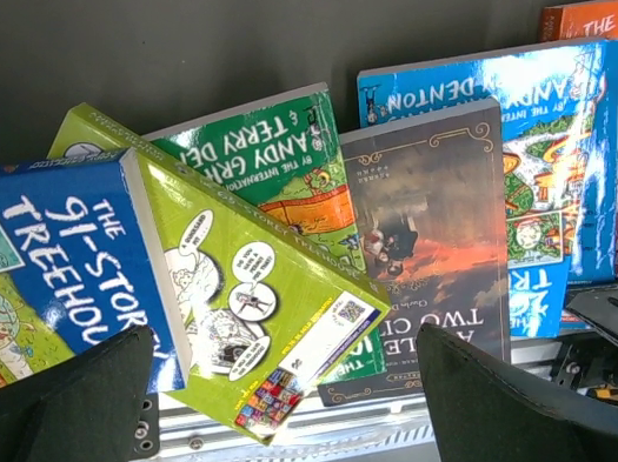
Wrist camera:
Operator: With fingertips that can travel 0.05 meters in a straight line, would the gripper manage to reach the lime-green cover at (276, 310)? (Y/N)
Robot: N
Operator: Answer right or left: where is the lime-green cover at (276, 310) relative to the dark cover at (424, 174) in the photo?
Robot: left
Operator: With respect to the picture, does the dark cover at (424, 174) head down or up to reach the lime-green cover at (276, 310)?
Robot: down
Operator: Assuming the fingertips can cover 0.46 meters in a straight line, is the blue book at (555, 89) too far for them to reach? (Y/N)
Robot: N
